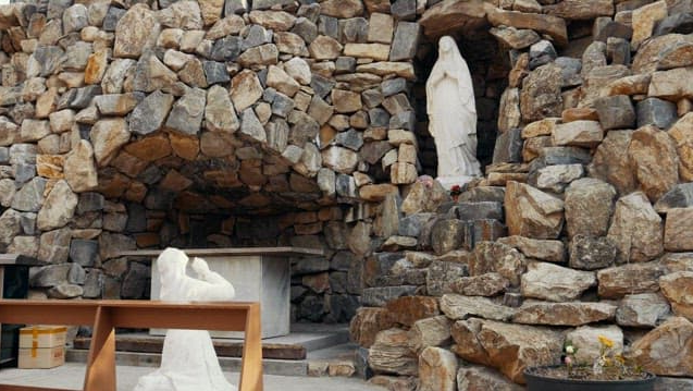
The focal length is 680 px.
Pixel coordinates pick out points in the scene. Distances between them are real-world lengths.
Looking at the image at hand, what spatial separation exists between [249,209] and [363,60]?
2.56 meters

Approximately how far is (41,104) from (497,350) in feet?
18.7

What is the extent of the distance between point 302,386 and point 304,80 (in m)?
3.37

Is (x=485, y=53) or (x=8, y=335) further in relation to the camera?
(x=485, y=53)

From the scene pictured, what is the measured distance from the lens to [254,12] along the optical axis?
726 centimetres

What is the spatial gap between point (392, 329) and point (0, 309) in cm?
294

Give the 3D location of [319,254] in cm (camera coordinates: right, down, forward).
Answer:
(-28, 60, 694)

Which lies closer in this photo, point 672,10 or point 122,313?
point 122,313

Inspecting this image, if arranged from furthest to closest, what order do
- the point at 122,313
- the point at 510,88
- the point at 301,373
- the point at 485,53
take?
the point at 485,53, the point at 510,88, the point at 301,373, the point at 122,313

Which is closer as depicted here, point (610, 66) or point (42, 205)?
point (610, 66)

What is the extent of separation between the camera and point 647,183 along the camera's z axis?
476 centimetres

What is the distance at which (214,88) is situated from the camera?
6984mm

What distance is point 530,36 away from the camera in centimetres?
703

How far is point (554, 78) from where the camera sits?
6405 mm

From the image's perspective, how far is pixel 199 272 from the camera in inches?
174

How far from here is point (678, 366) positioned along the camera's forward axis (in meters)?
3.95

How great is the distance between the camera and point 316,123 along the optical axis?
7325mm

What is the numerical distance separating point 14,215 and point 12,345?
4.65 ft

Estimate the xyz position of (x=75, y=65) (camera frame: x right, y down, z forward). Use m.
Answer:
(-2.92, -1.39, 7.31)

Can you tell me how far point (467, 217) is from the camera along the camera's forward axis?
5.67 meters

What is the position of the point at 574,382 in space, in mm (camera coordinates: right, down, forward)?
(1200, 983, 3565)

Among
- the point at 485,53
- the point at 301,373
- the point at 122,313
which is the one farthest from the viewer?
the point at 485,53

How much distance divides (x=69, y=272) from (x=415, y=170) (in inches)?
150
